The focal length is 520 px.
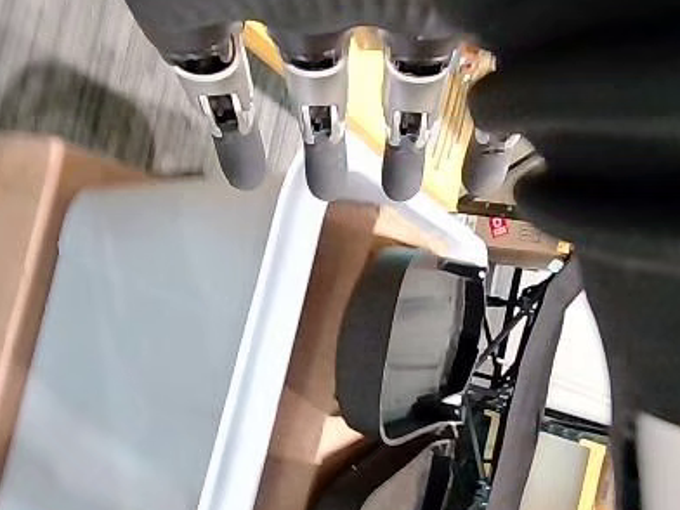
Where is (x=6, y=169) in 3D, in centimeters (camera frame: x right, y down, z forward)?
(-32.8, -8.4, 54.7)

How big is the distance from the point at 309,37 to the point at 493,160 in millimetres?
63

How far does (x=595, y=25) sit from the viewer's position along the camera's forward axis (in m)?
0.05

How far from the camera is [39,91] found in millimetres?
662

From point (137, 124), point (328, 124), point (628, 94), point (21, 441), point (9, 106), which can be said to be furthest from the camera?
point (137, 124)

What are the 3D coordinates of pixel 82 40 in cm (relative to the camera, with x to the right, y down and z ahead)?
(-32.1, -26.8, 69.4)

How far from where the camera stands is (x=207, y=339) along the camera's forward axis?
381mm

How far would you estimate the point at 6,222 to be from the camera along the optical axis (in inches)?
21.12

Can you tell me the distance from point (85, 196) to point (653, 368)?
21.16 inches

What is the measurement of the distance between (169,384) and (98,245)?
166 millimetres

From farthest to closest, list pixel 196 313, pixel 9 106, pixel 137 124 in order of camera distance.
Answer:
pixel 137 124
pixel 9 106
pixel 196 313

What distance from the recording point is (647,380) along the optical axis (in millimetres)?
61

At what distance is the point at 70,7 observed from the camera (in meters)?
0.68

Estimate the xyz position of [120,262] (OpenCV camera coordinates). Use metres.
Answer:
(-0.187, 0.008, 0.465)

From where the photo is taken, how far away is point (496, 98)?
2.55 inches

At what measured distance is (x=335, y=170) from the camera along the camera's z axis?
178 mm

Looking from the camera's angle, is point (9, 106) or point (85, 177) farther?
point (9, 106)

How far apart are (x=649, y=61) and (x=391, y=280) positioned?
11.66 inches

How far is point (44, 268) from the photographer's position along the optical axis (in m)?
0.52

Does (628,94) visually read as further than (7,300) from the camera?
No

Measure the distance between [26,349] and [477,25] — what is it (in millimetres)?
561

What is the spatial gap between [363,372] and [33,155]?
400 millimetres

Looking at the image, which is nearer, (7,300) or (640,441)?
(640,441)
